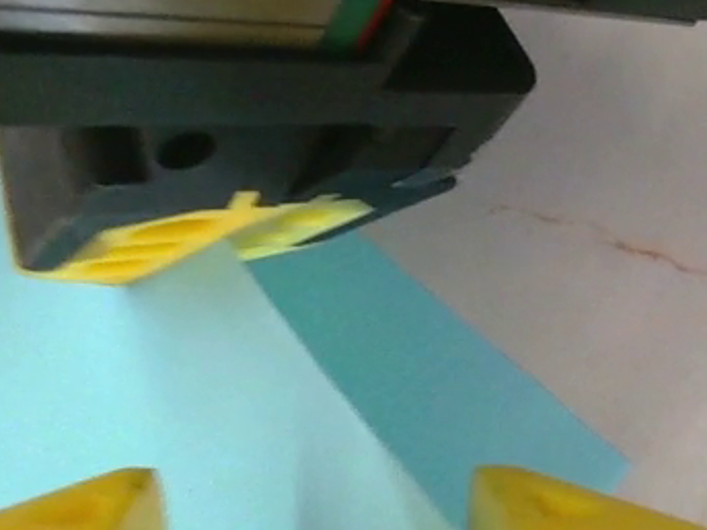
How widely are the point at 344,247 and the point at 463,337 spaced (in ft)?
0.096

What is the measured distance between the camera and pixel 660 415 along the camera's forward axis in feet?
0.498

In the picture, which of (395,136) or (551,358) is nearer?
(395,136)

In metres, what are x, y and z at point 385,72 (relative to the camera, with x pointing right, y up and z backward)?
(0.003, 0.018, -0.073)

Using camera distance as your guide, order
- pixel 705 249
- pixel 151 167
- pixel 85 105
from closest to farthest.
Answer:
1. pixel 85 105
2. pixel 151 167
3. pixel 705 249

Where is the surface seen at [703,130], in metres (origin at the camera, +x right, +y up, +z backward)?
(0.066, 0.025, -0.155)

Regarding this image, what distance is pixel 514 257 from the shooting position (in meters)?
0.159

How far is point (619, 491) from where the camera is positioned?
0.498ft

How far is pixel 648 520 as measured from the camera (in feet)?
0.258

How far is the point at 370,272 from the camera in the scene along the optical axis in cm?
16.3

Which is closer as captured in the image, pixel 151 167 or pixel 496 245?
pixel 151 167

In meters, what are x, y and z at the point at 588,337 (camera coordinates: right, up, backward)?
(0.044, -0.013, -0.155)

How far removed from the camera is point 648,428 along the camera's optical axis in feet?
0.498

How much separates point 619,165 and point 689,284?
2.5 centimetres

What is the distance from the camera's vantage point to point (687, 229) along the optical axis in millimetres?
154

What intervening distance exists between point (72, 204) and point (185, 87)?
0.087ft

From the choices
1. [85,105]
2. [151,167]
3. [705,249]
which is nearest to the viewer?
[85,105]

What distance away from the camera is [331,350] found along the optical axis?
6.41 inches

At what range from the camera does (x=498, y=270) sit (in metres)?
0.159

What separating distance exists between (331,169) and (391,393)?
8.0 cm

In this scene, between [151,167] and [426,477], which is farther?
[426,477]

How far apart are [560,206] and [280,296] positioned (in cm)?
5.8
